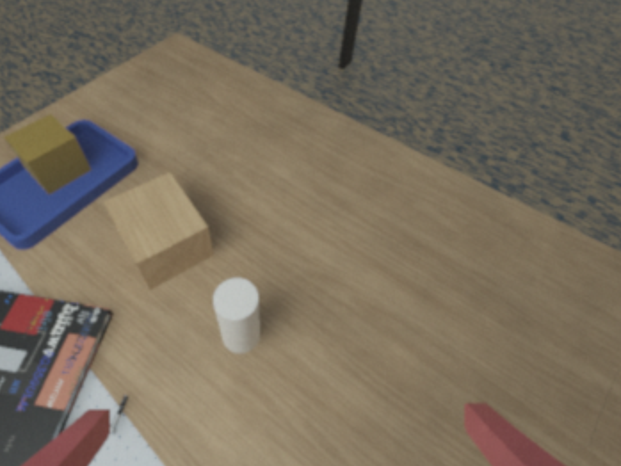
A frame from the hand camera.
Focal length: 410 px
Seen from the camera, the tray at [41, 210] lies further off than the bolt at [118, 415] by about 8.4 cm.
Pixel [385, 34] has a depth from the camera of 219.4 cm.
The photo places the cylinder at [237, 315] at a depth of 26.1 cm.
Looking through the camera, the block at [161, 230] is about 31.4 cm away.
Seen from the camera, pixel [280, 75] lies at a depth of 193.4 cm.
